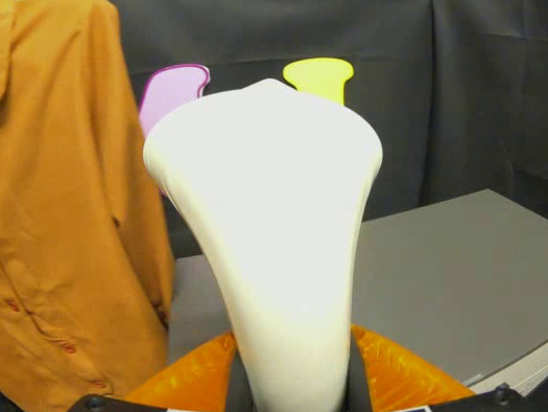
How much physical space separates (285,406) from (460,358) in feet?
0.722

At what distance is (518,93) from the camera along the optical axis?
0.669m

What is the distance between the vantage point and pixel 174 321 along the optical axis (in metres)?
0.342

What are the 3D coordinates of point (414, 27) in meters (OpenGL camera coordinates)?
(0.388, 0.569, -0.774)

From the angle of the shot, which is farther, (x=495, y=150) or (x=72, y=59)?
(x=495, y=150)

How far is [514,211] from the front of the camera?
0.436 m

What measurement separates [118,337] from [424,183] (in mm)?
994

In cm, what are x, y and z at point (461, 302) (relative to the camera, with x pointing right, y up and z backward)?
(19.1, -11.8, -30.3)

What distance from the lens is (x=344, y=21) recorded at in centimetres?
71.4

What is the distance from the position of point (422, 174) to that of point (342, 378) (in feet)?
3.354

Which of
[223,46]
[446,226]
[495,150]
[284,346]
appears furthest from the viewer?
[495,150]

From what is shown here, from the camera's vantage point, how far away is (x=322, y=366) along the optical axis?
0.103 metres

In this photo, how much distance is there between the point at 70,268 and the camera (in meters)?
0.287

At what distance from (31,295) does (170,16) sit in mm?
643

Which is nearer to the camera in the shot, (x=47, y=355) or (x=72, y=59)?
(x=72, y=59)

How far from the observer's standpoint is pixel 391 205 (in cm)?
101.3

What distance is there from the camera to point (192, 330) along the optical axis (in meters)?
0.327
